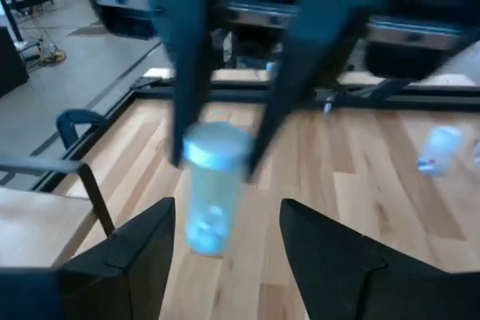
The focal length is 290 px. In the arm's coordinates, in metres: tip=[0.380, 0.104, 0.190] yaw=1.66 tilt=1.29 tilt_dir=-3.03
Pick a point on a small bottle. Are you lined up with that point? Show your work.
Small bottle: pixel (441, 146)
Spot straight below the gripper: below the image
Error right in the image: about 0.290 m
Error up in the image: about 0.243 m
Image right, in the arm's axes = (cos(yaw), sin(yaw)) = (cos(1.66), sin(1.66)) = (-0.089, 0.996)
Image up, in the arm's axes = (-sin(yaw), cos(yaw)) = (-0.996, -0.089)
Move = error right * image right + error up * image up = 0.290 * (-0.089, 0.996) + 0.243 * (-0.996, -0.089) = (-0.268, 0.267) m
Target = tip + move = (0.380, 0.104) + (-0.268, 0.267) = (0.112, 0.371) m
Length of the move = sqrt((-0.268)^2 + 0.267^2) = 0.378 m
Lined up (within 0.02 m)? 0.378 >= 0.02, so no
